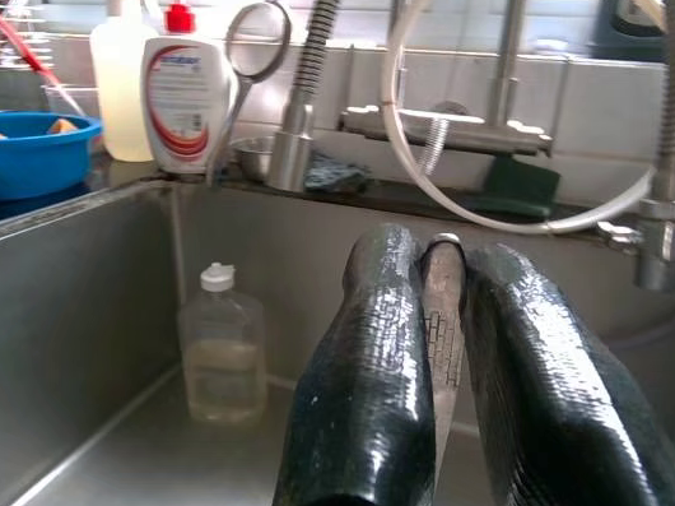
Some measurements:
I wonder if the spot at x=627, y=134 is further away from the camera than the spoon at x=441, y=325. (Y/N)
Y
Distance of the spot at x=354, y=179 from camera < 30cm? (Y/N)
N
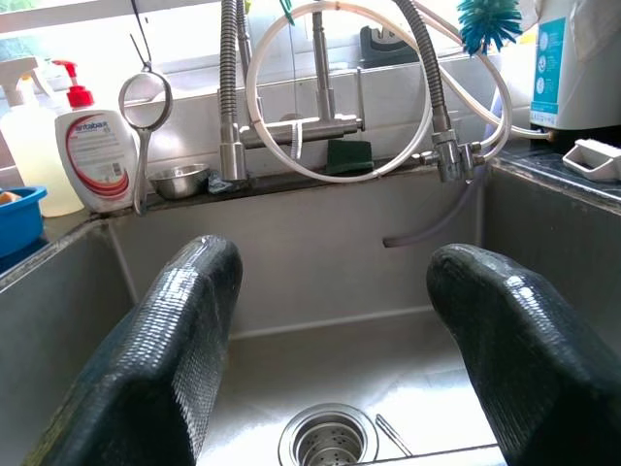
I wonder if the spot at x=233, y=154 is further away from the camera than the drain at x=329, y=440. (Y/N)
N
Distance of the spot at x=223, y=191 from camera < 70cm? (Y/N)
Y
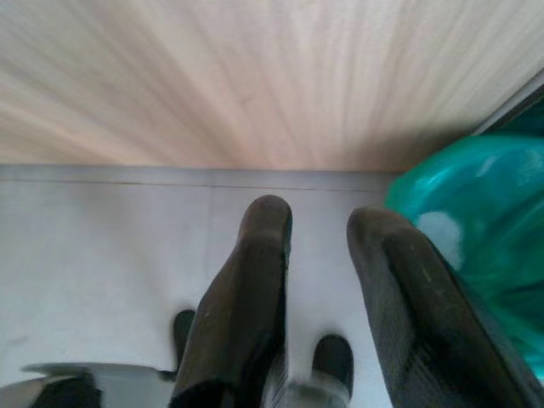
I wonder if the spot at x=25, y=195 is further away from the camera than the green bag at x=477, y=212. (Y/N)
Y
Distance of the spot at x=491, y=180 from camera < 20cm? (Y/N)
N
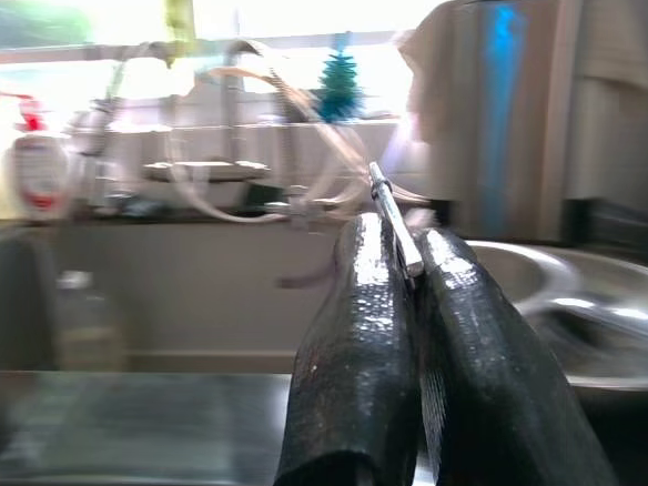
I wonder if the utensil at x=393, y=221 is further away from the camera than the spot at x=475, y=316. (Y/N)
Y
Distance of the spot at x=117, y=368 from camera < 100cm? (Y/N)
Y
